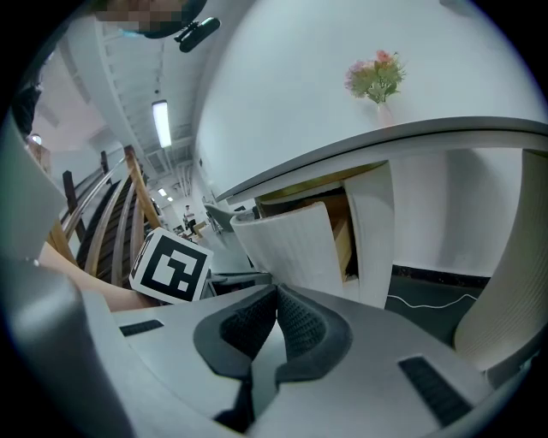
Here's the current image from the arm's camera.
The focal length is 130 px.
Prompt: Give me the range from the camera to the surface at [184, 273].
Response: 4.2 inches.

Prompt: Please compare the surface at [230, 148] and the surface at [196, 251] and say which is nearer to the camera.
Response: The surface at [196, 251].

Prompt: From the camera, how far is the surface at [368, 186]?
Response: 7.6 inches.

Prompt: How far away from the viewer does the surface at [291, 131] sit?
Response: 29.2 inches.

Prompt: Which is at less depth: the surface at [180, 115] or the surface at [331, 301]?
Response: The surface at [331, 301].

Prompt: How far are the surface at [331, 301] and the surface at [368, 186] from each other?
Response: 8.0 inches.

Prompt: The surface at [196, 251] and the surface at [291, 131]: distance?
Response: 34.7 inches.

